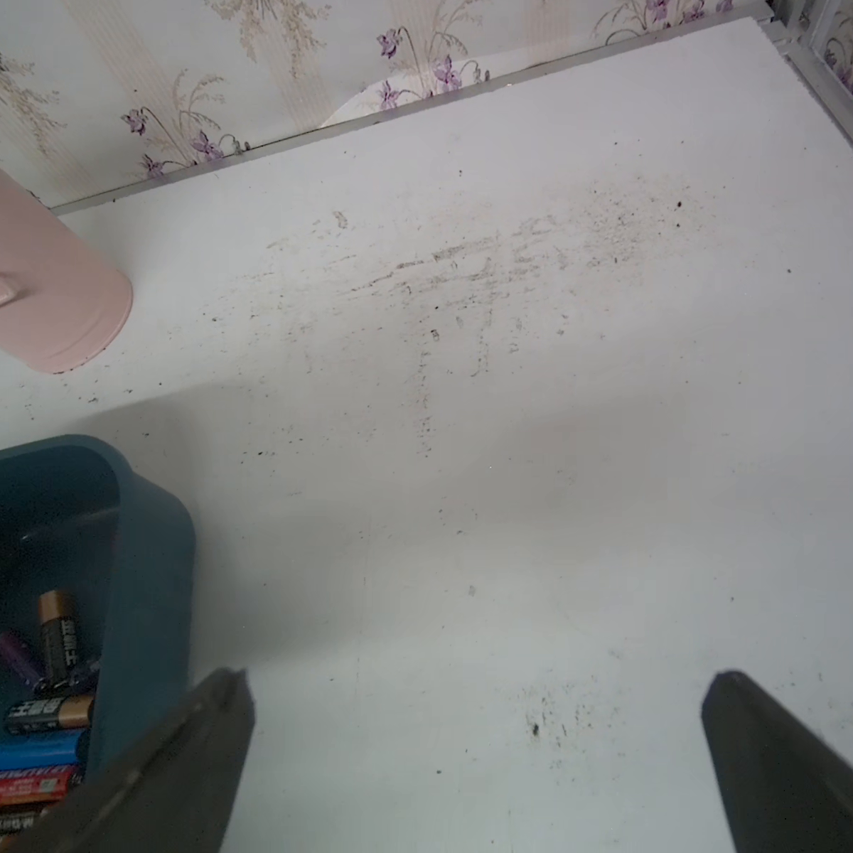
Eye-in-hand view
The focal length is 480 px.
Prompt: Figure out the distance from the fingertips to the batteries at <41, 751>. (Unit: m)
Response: Approximately 0.263 m.

